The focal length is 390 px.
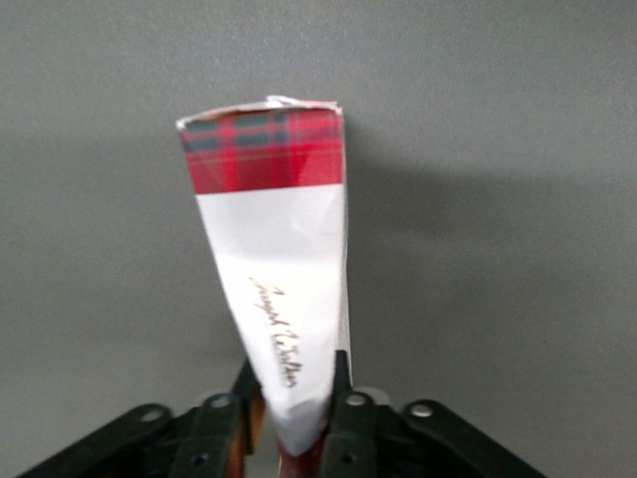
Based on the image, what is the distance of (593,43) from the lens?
0.556 ft

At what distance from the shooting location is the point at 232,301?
0.117 meters

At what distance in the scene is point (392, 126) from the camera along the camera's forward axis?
7.27 inches

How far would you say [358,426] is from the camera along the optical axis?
0.101 meters

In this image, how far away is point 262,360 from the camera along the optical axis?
0.393 feet

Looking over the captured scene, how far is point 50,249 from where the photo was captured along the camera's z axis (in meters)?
0.215

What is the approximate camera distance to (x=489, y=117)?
0.181 m

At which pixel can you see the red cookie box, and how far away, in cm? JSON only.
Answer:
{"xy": [274, 289], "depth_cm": 11.5}

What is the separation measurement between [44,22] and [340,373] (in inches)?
8.10

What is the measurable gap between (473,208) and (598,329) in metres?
0.102

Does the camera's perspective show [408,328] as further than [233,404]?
Yes

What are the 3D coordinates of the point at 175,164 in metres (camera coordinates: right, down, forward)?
(-0.074, -0.040, 0.196)

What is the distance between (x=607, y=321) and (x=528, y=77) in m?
0.139

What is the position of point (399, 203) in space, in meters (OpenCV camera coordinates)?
(0.040, -0.021, 0.196)

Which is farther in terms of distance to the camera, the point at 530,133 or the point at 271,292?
the point at 530,133

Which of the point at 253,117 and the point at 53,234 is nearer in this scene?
the point at 253,117

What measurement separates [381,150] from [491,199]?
6.1 centimetres

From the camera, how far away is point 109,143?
195 mm
